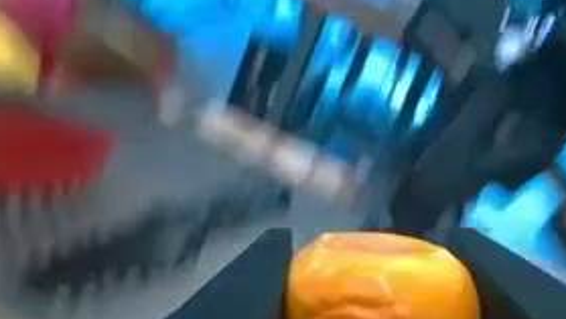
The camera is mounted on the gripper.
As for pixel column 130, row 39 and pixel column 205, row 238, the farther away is pixel column 205, row 238.
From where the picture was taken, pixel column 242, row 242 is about 14.8 inches away.
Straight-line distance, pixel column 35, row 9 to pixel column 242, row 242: 6.5 inches.
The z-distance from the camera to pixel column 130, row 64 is 12.1 inches.
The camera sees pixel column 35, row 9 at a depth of 13.5 inches.
